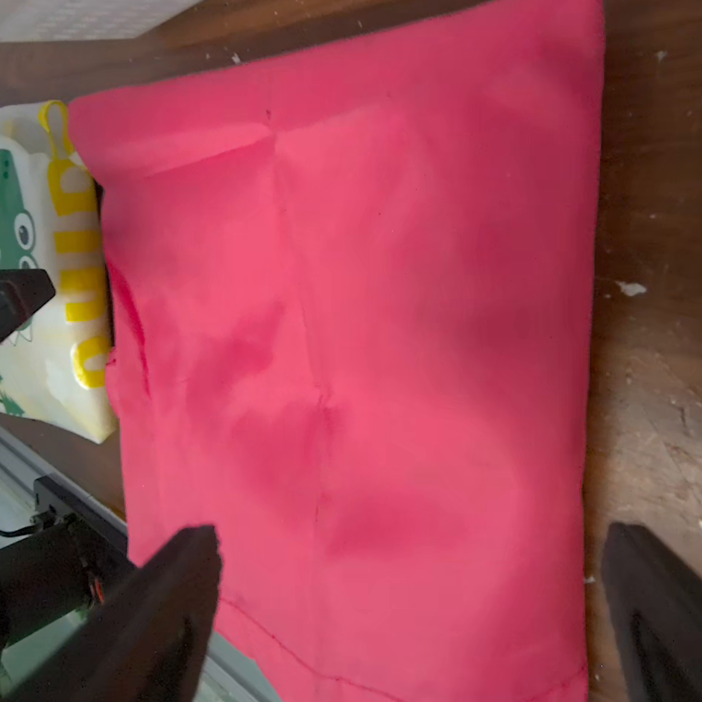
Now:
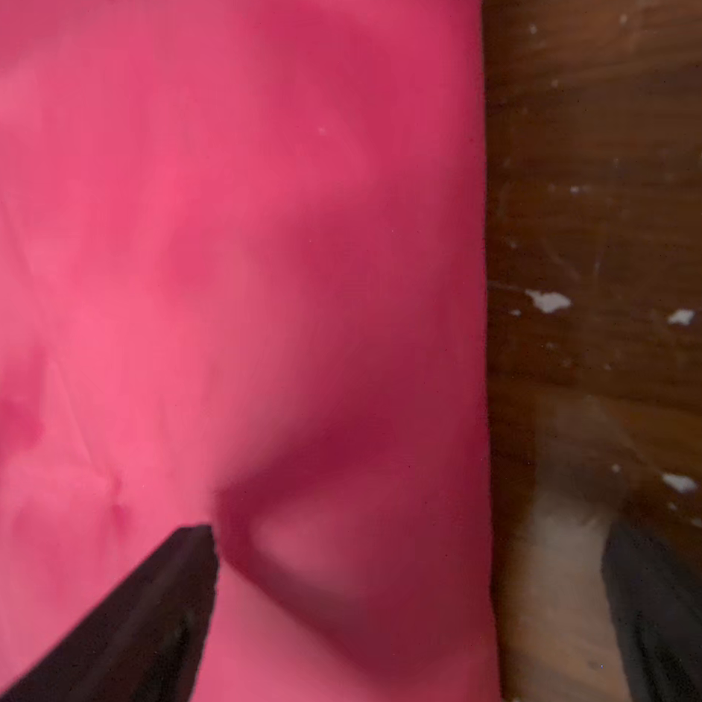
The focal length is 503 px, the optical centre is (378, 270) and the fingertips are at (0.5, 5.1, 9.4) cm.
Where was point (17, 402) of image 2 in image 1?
[249, 341]
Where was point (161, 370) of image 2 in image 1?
[372, 320]
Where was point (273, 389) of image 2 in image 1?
[452, 331]
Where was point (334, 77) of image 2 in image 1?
[509, 145]
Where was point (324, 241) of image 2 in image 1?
[499, 241]
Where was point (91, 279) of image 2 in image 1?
[336, 258]
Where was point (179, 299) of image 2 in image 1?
[402, 272]
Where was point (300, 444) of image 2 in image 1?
[470, 369]
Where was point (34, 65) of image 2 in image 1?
[325, 126]
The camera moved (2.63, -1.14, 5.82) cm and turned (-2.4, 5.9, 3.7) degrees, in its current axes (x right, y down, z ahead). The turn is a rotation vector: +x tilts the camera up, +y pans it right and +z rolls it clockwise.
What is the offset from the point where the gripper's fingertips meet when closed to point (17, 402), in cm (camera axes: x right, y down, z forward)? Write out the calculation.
In image 1: (249, 341)
Lens distortion: small
With the camera's turn undone = (249, 341) rotated by (2.4, -5.9, -3.7) degrees = (197, 332)
Disparity in x = 197 - 17 = 180 px
Pixels from centre = 197 - 378 = -181 px
Depth = (focal length * move right - pixels from centre * move ahead) / disparity = (503 * 2.63 - (-181) * 5.82) / 180 = (1322.89 - (-1053.42)) / 180 = 2376.31 / 180 = 13.2 cm
Right of the camera ≈ -9.5 cm
Down from the camera ≈ 3.2 cm
Offset = (right, down, depth) - fingertips = (-9.5, 3.2, 13.2) - (0.5, 5.1, 9.4) = (-10.0, -1.9, 3.8) cm
Would the fingertips close on that exact spot? no
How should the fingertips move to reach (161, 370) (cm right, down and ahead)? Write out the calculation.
In image 1: (372, 320)
Lens distortion: small
With the camera's turn undone = (372, 320) rotated by (2.4, -5.9, -3.7) degrees = (323, 301)
Disparity in x = 323 - 161 = 162 px
Pixels from centre = 323 - 378 = -55 px
Depth = (focal length * move right - pixels from centre * move ahead) / disparity = (503 * 2.63 - (-55) * 5.82) / 162 = (1322.89 - (-320.1)) / 162 = 1642.99 / 162 = 10.1 cm
Right of the camera = (x - centre x) * depth / focal length = (161 - 378) * 10.1 / 503 = -4.4 cm
Down from the camera = (y - centre y) * depth / focal length = (370 - 270) * 10.1 / 503 = 2.0 cm
Offset = (right, down, depth) - fingertips = (-4.4, 2.0, 10.1) - (0.5, 5.1, 9.4) = (-4.9, -3.1, 0.7) cm
Would the fingertips close on that exact spot? no
